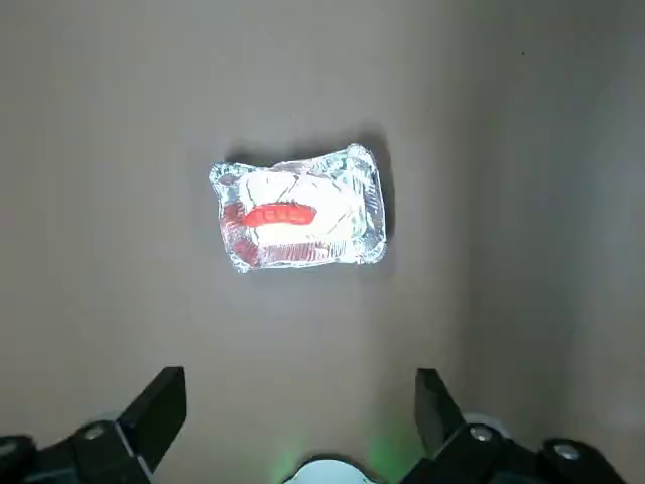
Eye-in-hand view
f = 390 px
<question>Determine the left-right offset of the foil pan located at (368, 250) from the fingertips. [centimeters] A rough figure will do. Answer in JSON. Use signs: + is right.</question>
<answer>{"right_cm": 6}</answer>
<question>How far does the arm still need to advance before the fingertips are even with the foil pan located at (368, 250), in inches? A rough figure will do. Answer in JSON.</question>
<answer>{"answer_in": 15}</answer>
